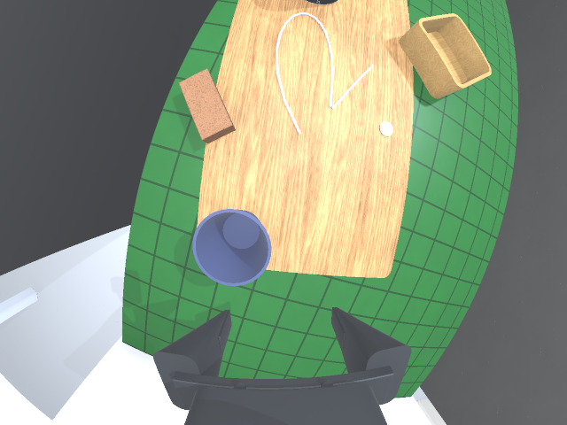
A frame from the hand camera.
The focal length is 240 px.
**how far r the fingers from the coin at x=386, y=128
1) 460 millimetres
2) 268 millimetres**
2

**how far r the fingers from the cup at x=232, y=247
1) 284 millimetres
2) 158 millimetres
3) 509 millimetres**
2

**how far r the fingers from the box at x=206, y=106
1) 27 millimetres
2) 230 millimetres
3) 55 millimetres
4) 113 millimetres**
2

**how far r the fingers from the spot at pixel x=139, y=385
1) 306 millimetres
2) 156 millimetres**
1

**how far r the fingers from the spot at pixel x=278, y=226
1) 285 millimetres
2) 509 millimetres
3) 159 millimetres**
3

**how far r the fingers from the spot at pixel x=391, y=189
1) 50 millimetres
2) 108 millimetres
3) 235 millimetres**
3

